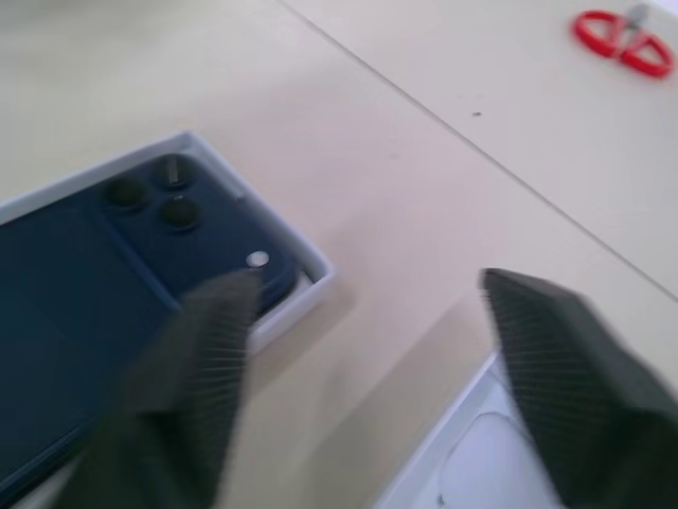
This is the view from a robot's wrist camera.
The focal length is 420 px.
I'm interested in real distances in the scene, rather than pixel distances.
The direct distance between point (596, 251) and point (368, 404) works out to 16 cm.
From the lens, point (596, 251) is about 22 cm away.
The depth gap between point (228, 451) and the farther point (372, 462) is 6 cm.
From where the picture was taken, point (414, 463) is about 14 cm away.
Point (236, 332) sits 9 cm from the camera.
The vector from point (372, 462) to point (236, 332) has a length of 8 cm.
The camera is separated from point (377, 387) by 15 cm.
